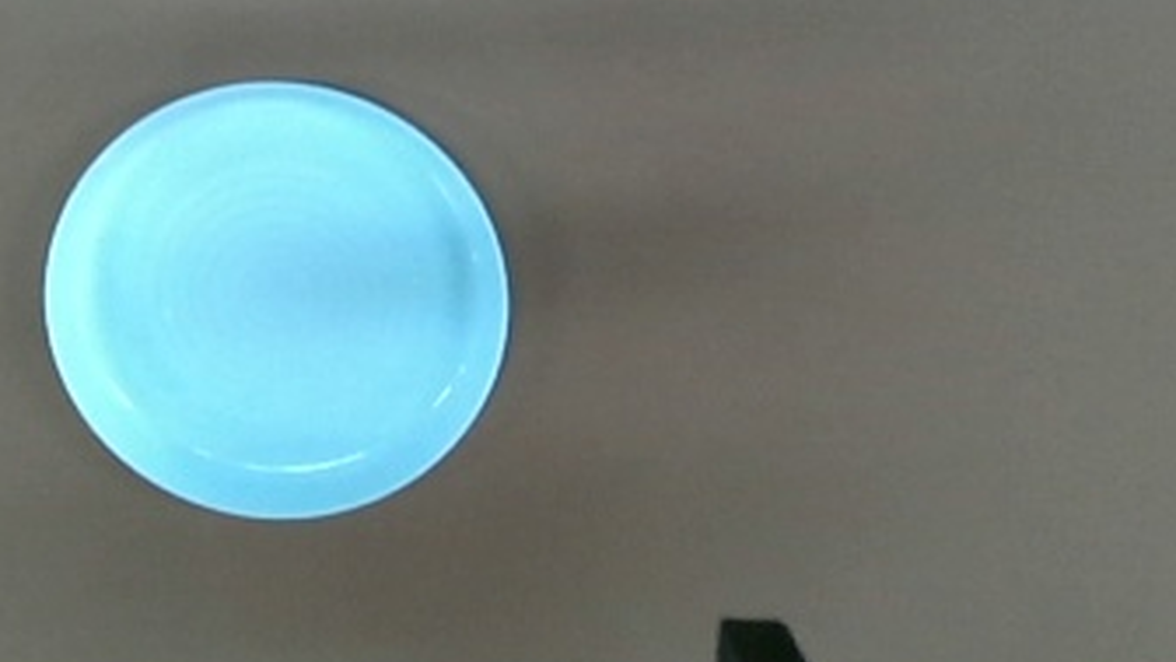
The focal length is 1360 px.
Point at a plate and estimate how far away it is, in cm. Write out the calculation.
Location: (278, 302)
Edges: (43, 301), (509, 301)
Size in pixels = 509 - 43 = 466 px
Actual size ≈ 18.6 cm
Distance from the camera = focal length × actual size / size in pixels = 1360 × 18.6 / 466 = 54.3 cm
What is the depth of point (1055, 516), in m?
0.58
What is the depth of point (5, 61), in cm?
53.5
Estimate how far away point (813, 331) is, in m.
0.56
